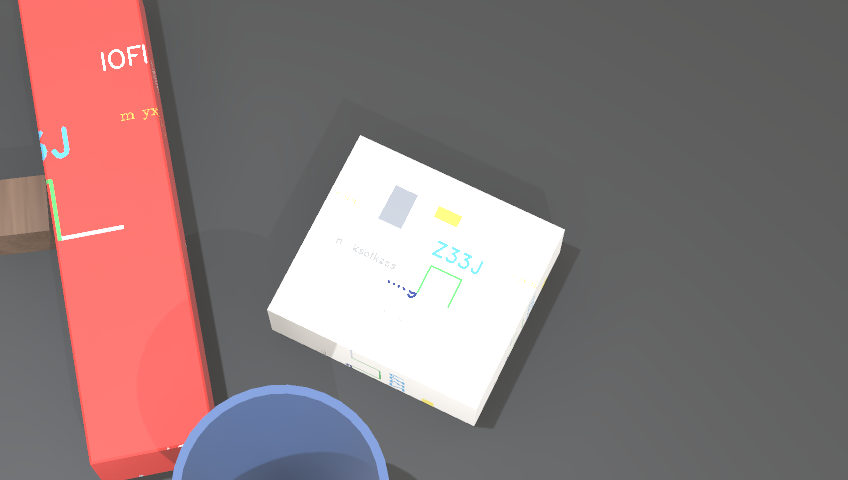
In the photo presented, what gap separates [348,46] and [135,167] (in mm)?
107

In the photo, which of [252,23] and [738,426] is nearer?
[738,426]

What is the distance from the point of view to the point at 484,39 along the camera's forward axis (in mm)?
809

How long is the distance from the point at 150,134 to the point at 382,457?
172 millimetres

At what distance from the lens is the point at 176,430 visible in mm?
723

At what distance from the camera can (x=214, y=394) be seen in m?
0.765

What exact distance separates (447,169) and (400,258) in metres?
0.057

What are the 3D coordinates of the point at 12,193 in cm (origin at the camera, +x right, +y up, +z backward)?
(-15.4, 1.7, -76.5)

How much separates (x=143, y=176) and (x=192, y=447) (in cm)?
13.2

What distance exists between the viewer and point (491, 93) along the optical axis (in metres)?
0.802

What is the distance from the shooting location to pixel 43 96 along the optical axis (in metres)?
0.762

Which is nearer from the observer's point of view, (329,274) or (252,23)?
(329,274)

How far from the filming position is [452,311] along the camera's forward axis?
74.5 cm

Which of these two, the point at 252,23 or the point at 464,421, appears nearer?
the point at 464,421

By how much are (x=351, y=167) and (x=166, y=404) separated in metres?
0.113

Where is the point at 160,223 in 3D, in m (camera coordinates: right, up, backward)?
(-0.097, 0.006, -0.747)

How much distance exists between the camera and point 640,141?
2.613 ft

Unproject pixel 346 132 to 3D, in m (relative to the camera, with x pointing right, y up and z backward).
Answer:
(-0.030, 0.042, -0.797)

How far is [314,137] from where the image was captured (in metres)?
0.796

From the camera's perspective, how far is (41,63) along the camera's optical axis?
0.766 metres

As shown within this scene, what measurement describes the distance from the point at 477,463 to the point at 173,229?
142mm
